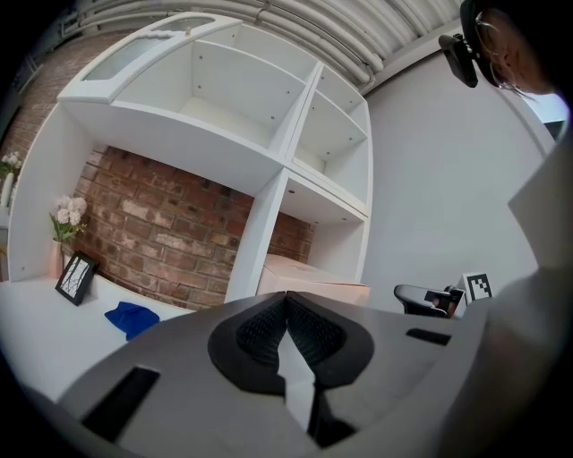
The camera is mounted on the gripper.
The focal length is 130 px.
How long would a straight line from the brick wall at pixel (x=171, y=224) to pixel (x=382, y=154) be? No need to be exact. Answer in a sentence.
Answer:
Pixel (x=382, y=154) lies at a distance from the brick wall at pixel (x=171, y=224) of about 113 cm.
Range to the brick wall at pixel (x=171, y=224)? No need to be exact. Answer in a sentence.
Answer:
The brick wall at pixel (x=171, y=224) is at a depth of 38 cm.
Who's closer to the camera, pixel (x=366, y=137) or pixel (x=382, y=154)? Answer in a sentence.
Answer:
Measured from the camera, the closer of pixel (x=366, y=137) and pixel (x=382, y=154) is pixel (x=366, y=137).
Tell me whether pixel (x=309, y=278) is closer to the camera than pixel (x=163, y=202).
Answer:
Yes.
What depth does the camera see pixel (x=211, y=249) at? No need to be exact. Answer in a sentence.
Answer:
Along the camera's viewing axis, pixel (x=211, y=249) is 44 cm out.
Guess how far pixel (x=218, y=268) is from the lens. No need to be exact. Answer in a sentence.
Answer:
The range from the camera to pixel (x=218, y=268) is 44 cm.
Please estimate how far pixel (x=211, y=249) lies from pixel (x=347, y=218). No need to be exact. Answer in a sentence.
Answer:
The segment joining pixel (x=211, y=249) and pixel (x=347, y=218) has a length of 45 cm.
